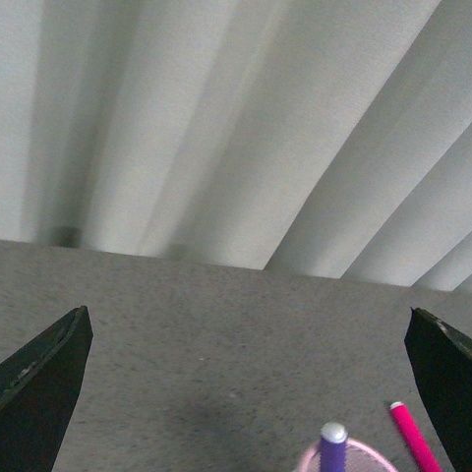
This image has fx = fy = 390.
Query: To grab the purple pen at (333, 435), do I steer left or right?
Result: right
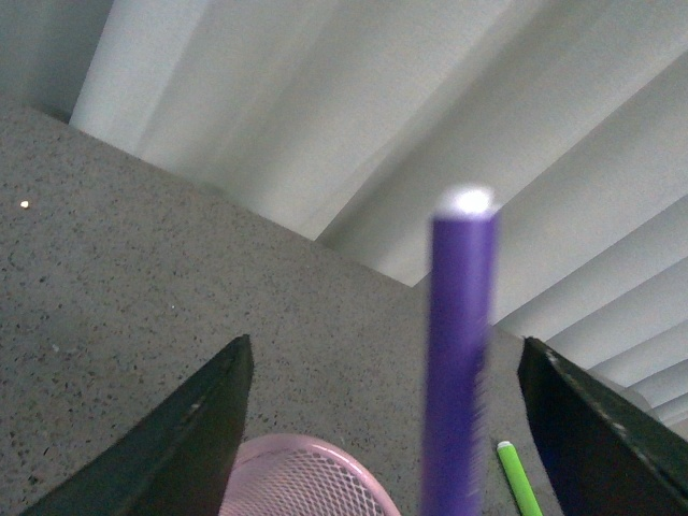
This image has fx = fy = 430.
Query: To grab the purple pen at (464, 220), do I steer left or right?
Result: right
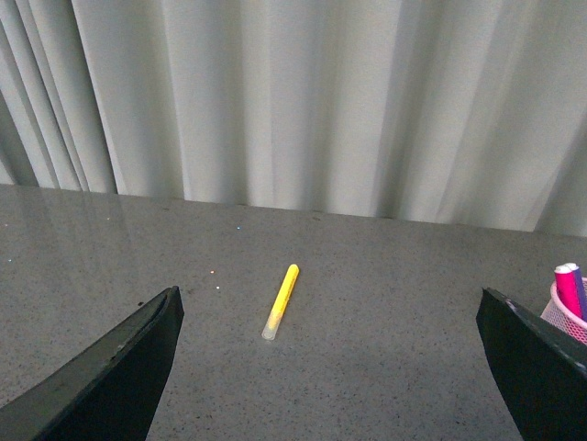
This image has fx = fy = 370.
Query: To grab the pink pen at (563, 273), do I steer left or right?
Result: right
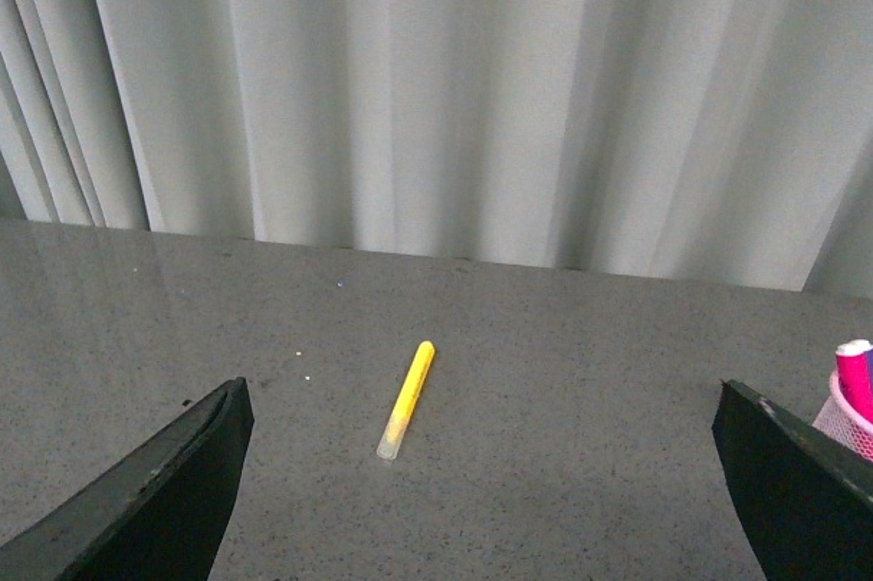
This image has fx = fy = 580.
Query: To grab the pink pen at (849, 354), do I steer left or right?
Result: right
